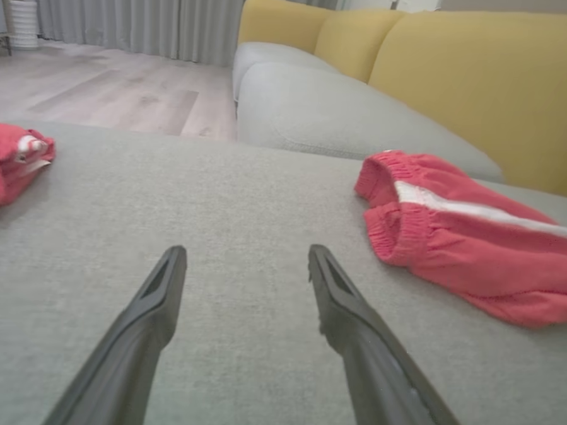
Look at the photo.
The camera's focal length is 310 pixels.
farther from camera (the spot at (150, 308) vs the spot at (448, 114)): spot at (448, 114)
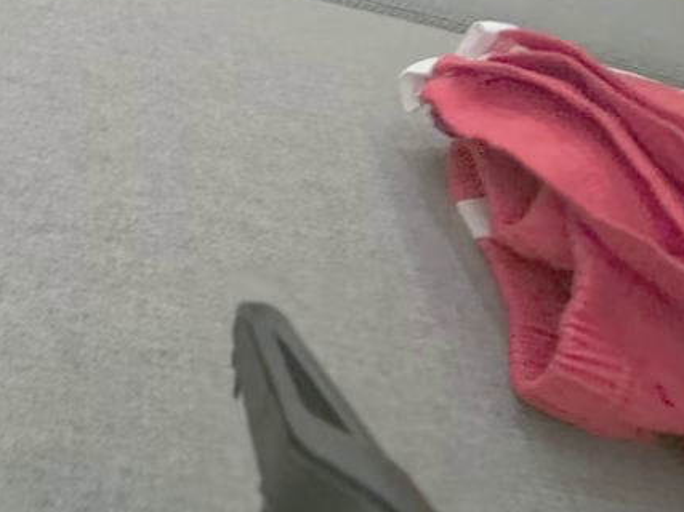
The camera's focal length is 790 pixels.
farther from camera (the spot at (255, 104) vs the spot at (601, 367)): spot at (255, 104)
